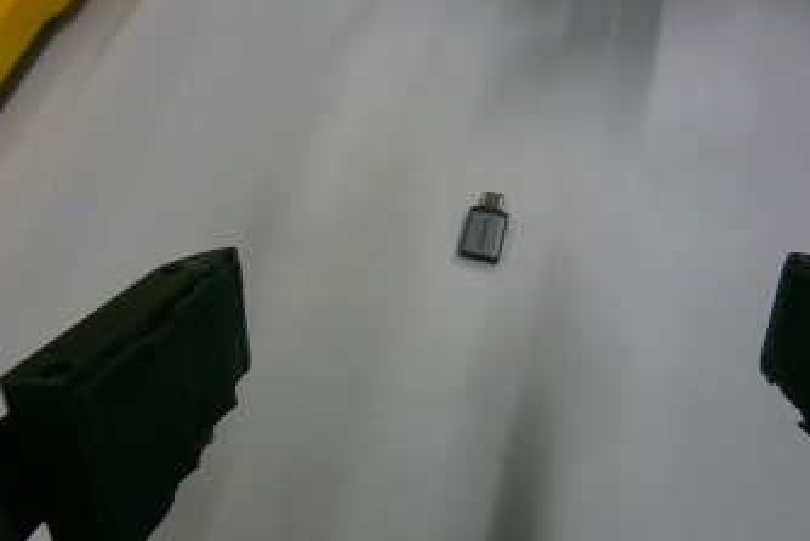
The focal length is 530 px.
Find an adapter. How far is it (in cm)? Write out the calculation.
Pixel: (488, 231)
Opposite edges: (463, 221), (506, 231)
Span in pixels = sqrt((506 - 463)^2 + (231 - 221)^2) = 44 px
Actual span: about 1.6 cm
Distance = focal length * actual span / span in pixels = 530 * 1.6 / 44 = 19.3 cm
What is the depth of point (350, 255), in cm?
19.2
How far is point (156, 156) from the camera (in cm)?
21.0
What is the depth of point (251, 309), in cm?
18.5
